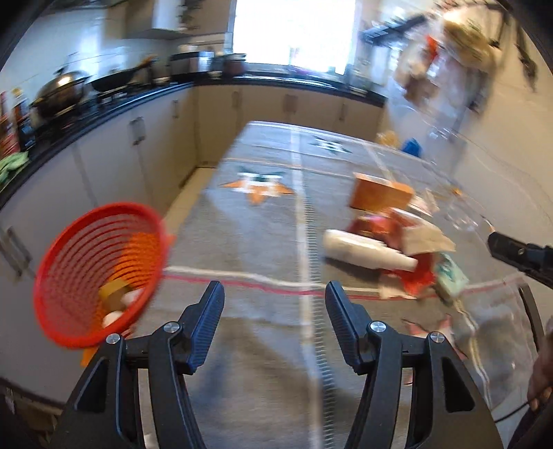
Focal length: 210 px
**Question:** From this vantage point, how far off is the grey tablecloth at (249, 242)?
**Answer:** Its depth is about 22.3cm.

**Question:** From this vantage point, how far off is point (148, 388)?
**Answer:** Its depth is about 10.3cm.

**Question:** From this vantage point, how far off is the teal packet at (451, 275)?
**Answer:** Its depth is about 19.5cm.

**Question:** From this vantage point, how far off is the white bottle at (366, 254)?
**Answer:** Its depth is about 19.5cm.

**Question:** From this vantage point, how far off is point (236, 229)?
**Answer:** Its depth is about 23.3cm.

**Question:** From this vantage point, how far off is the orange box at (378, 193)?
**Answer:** Its depth is about 28.1cm.

